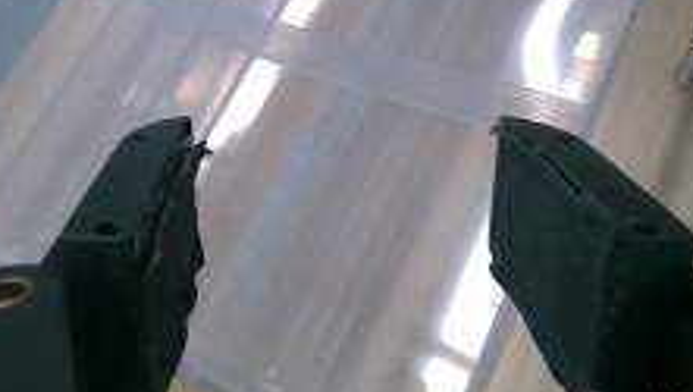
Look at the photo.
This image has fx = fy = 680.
Q1. Which sits in front relative to the camera, the point at (377, 337) or the point at (89, 221)?
A1. The point at (89, 221) sits closer.

Q2. Which sits in front relative to the camera, the point at (111, 180) or the point at (572, 76)?
A2. The point at (111, 180) sits closer.

Q3. Which sits in front relative to the camera, the point at (133, 296) or the point at (462, 343)?
A3. The point at (133, 296) sits closer.

Q4. Checking: how far is the point at (678, 142) from my camera right now? Answer in cm.
A4. It's 31.4 centimetres away.

Q5. Could you tell me how far apart the point at (133, 296) and the point at (678, 142) really are? Answer in cm.
A5. Just about 29.7 centimetres.

